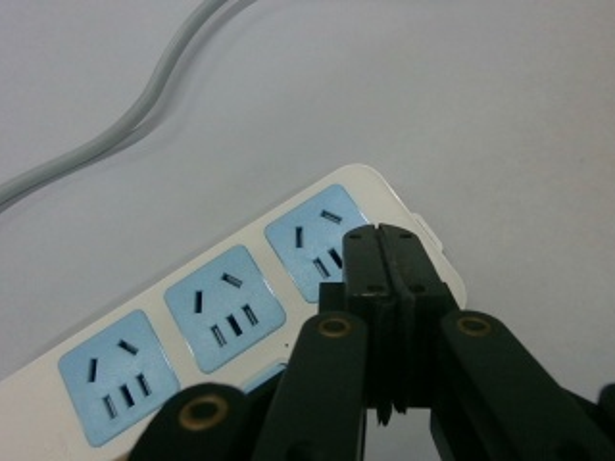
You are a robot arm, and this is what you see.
> Tell me the distance between the camera and the spot at (296, 25). Give it in centimetres.
22.1
> between the spot at (462, 194) and the spot at (275, 335) which is further from camera
spot at (462, 194)
> How far from the camera would you say the spot at (139, 396) is in centimetres?
14.3
> Quick one: depth of the spot at (173, 337) in centimetres?
14.8
> What distance is there between the spot at (275, 335) and the spot at (296, 25) in centimetres?
16.4
> For this image, determine the depth of the spot at (266, 333). Give it in centimetres.
14.4
> Find the distance between the spot at (608, 271) and the camera. Give it in centimetres.
16.1
